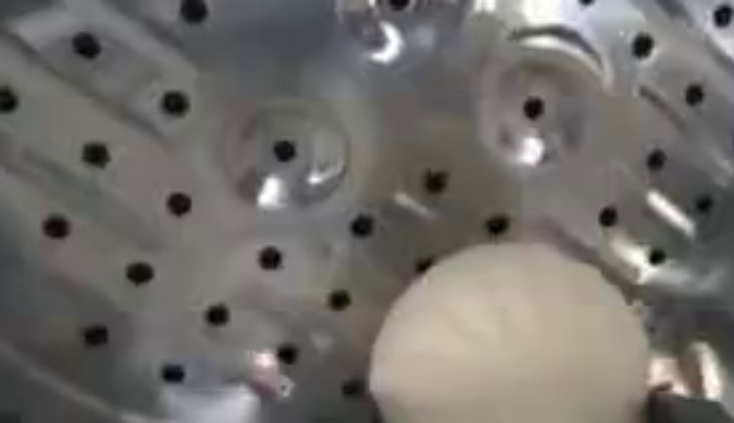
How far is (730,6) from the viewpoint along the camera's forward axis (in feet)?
0.806

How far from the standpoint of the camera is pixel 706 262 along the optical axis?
10.69 inches

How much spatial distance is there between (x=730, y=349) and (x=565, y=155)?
0.076 m

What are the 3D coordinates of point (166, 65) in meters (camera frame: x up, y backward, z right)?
(0.037, -0.230, -0.050)

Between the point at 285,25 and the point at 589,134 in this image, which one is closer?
the point at 285,25

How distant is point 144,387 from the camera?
26.4 centimetres

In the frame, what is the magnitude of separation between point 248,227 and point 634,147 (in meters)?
0.117

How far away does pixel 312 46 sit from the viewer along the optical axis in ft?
0.766

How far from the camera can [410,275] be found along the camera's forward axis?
26.3 cm

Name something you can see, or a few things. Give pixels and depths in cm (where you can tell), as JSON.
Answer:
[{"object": "bun", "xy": [509, 368]}, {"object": "holed tray", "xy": [288, 57], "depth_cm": 23.4}]

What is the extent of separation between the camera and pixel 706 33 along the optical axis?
9.76 inches

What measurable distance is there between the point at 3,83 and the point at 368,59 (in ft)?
0.297

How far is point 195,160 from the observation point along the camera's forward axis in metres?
0.241

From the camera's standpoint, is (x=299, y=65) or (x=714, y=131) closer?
(x=299, y=65)

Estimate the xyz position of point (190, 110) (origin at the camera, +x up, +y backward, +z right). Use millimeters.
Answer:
(27, -236, -45)

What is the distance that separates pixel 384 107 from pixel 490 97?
31mm

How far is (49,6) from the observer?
0.220m
